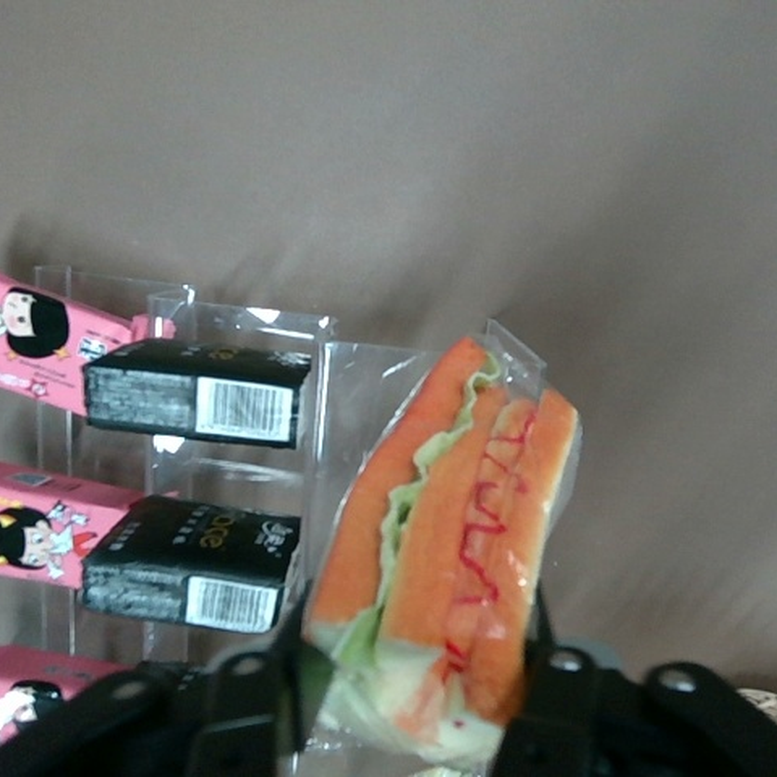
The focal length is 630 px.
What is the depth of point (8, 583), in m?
0.376
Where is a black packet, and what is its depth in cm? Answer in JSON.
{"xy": [180, 562], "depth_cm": 23.1}
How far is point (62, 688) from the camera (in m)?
0.322
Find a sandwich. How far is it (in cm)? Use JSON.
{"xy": [421, 599], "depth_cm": 12.8}
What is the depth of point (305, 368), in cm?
23.4
